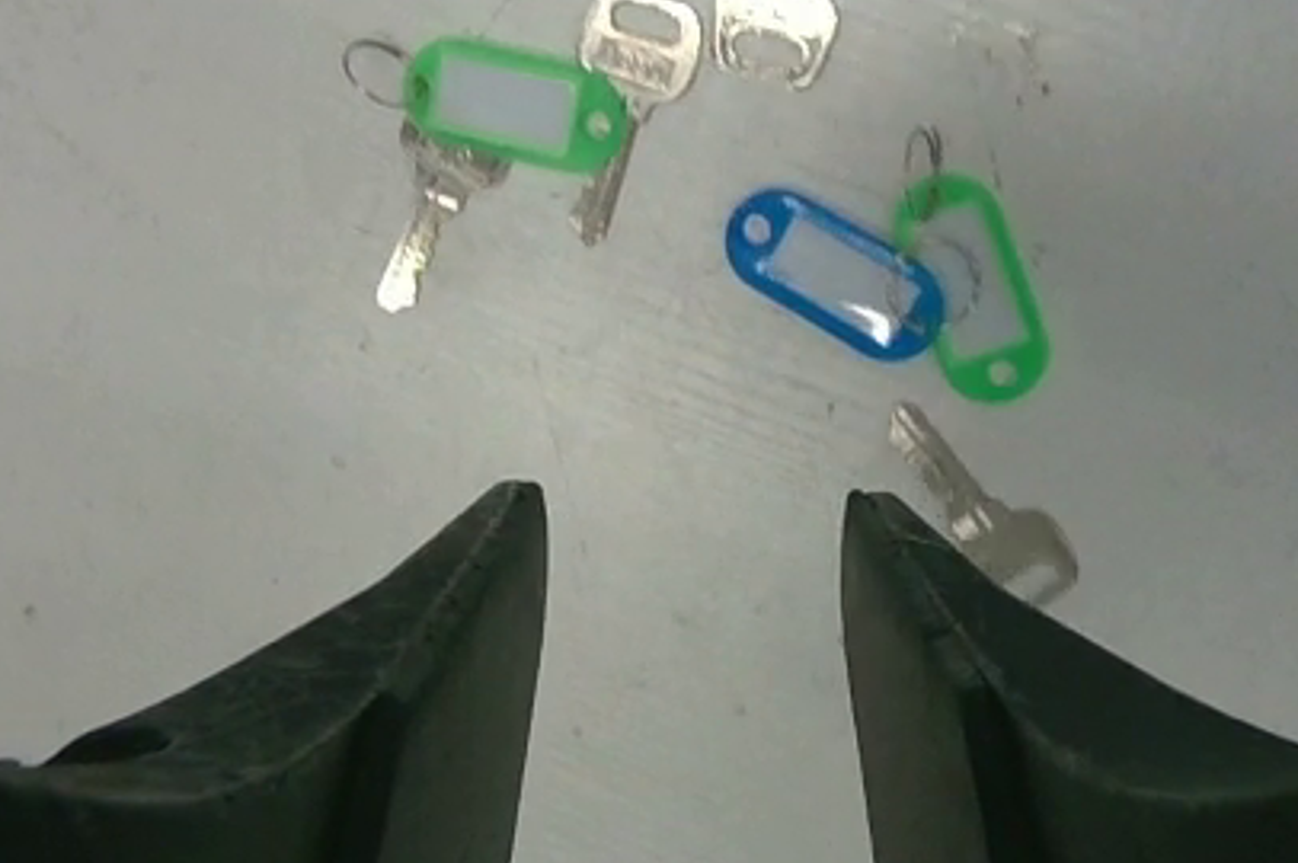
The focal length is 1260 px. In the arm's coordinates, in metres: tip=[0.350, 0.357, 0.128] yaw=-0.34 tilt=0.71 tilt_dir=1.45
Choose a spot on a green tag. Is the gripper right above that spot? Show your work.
Green tag: at (535, 107)
Where the gripper would land: (805, 344)
Error right in the picture ≈ -0.058 m
Error up in the picture ≈ 0.049 m
Picture right, in the arm's axes = (cos(yaw), sin(yaw)) = (cos(-0.34), sin(-0.34)) = (0.943, -0.333)
Picture up, in the arm's axes = (-sin(yaw), cos(yaw)) = (0.333, 0.943)
Move = error right × picture right + error up × picture up = -0.058 × (0.943, -0.333) + 0.049 × (0.333, 0.943) = (-0.038, 0.066) m
Goal = tip + move = (0.350, 0.357) + (-0.038, 0.066) = (0.312, 0.423) m
Length of the move = √((-0.038)² + 0.066²) = 0.076 m
Lined up (within 0.02 m)? 0.076 ≥ 0.02, so no
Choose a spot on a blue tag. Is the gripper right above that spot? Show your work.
Blue tag: at (820, 263)
Where the gripper would land: (805, 344)
Error right in the picture ≈ 0.002 m
Error up in the picture ≈ 0.018 m
Picture right, in the arm's axes = (cos(yaw), sin(yaw)) = (cos(-0.34), sin(-0.34)) = (0.943, -0.333)
Picture up, in the arm's axes = (-sin(yaw), cos(yaw)) = (0.333, 0.943)
Move = error right × picture right + error up × picture up = 0.002 × (0.943, -0.333) + 0.018 × (0.333, 0.943) = (0.008, 0.016) m
Goal = tip + move = (0.350, 0.357) + (0.008, 0.016) = (0.358, 0.373) m
Length of the move = √(0.008² + 0.016²) = 0.018 m
Lined up (within 0.02 m)? 0.018 < 0.02, so yes
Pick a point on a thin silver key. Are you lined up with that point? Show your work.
Thin silver key: at (1002, 538)
Where the gripper would land: (805, 344)
Error right in the picture ≈ 0.042 m
Error up in the picture ≈ -0.040 m
Picture right, in the arm's axes = (cos(yaw), sin(yaw)) = (cos(-0.34), sin(-0.34)) = (0.943, -0.333)
Picture up, in the arm's axes = (-sin(yaw), cos(yaw)) = (0.333, 0.943)
Move = error right × picture right + error up × picture up = 0.042 × (0.943, -0.333) + (-0.040) × (0.333, 0.943) = (0.026, -0.052) m
Goal = tip + move = (0.350, 0.357) + (0.026, -0.052) = (0.376, 0.305) m
Length of the move = √(0.026² + (-0.052)²) = 0.058 m
Lined up (within 0.02 m)? 0.058 ≥ 0.02, so no
